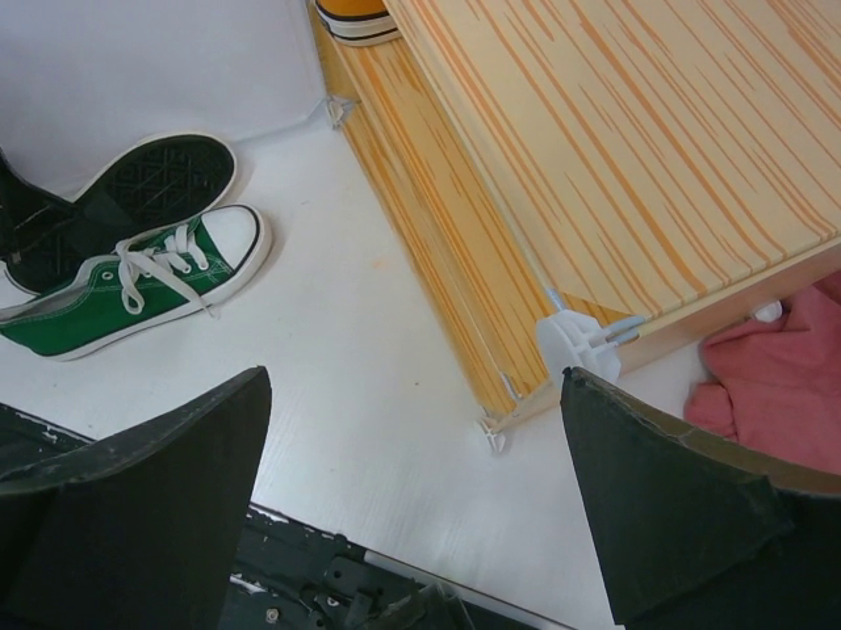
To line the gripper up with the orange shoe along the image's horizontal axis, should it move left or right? left
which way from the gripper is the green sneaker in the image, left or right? left
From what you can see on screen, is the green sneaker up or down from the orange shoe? down
